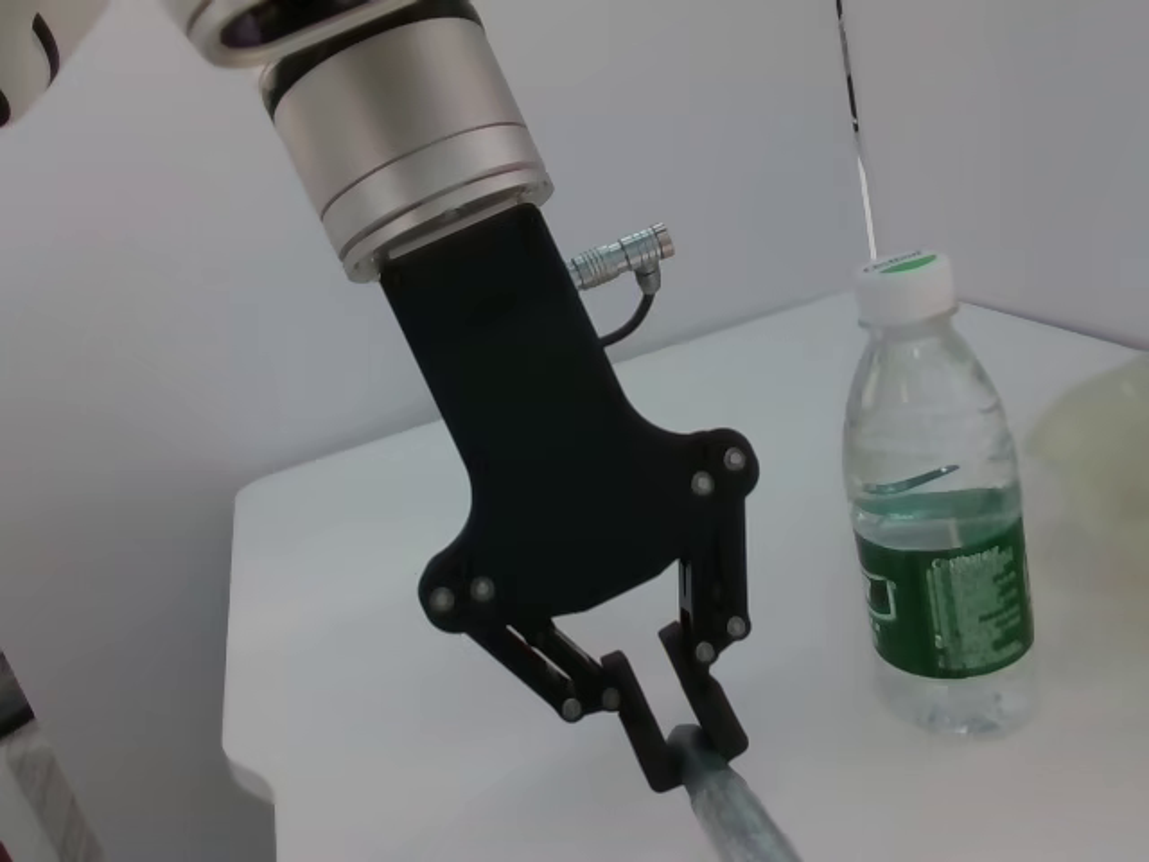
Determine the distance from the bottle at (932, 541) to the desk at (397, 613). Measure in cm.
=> 32.9 cm
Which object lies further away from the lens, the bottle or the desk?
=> The desk
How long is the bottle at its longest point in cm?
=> 18.0 cm
